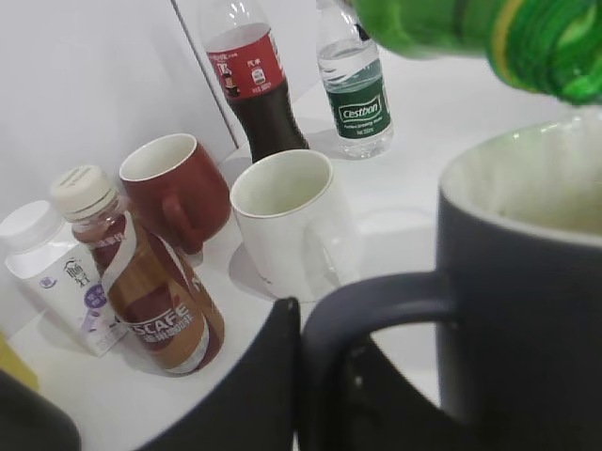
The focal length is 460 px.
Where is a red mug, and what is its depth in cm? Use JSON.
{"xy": [173, 189], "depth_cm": 41.5}
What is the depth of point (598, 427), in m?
0.082
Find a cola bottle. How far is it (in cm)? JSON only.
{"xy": [253, 85], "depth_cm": 41.4}
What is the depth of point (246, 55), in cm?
40.1
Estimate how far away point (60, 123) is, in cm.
43.2
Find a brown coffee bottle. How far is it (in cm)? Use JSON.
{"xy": [146, 281], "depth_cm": 29.1}
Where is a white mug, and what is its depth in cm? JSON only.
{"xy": [291, 220], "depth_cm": 31.7}
